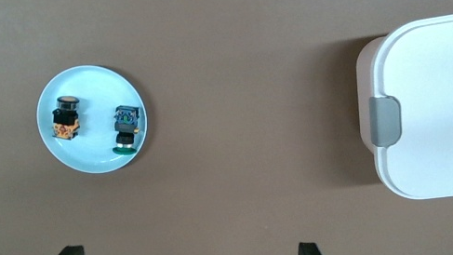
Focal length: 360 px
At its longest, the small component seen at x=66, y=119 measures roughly 2.8 inches.
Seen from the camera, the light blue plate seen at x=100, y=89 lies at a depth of 23.8 inches.
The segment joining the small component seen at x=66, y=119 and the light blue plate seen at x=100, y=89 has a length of 2.9 inches.
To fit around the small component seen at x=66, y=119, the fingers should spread 1.6 inches.
